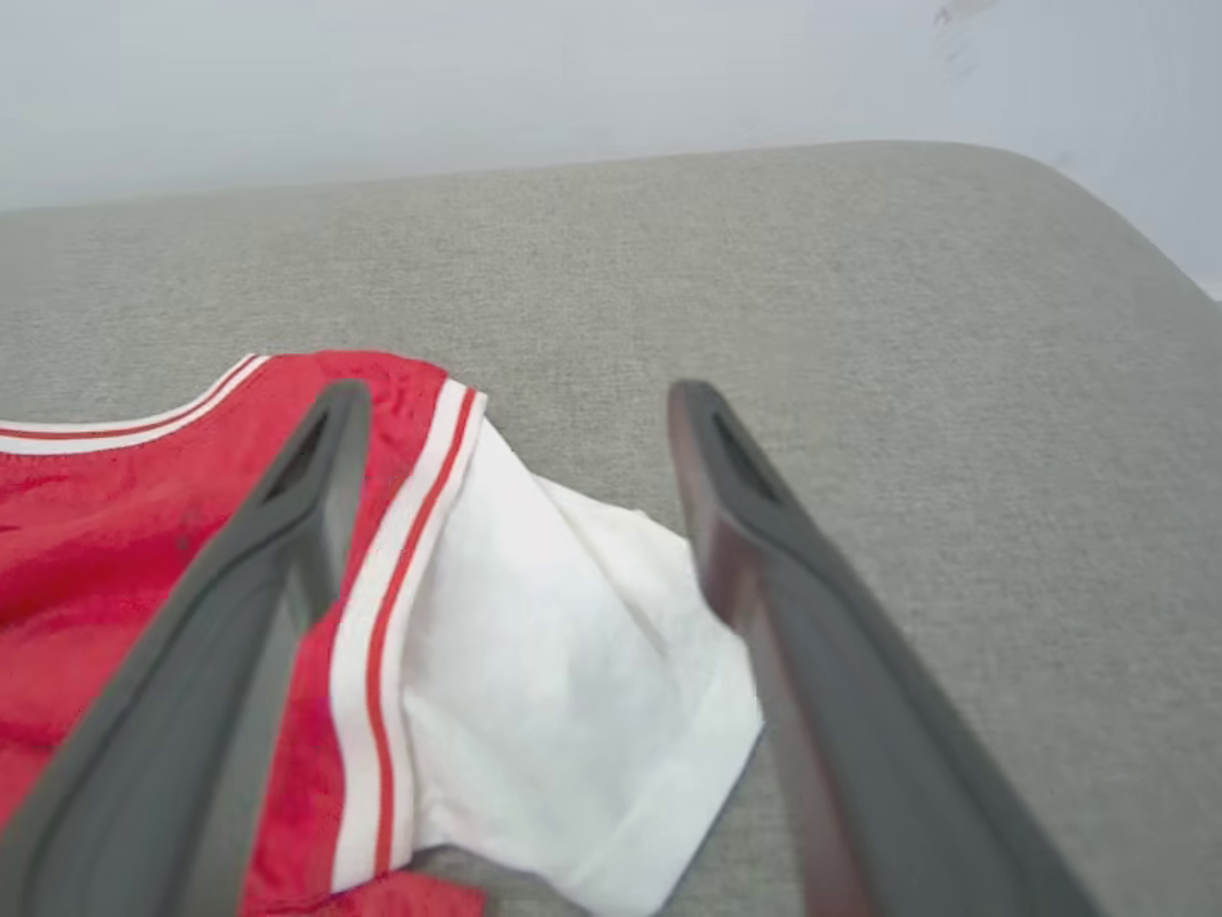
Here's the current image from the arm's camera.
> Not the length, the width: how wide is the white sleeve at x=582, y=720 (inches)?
3.6 inches
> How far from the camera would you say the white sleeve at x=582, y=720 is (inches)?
7.2 inches
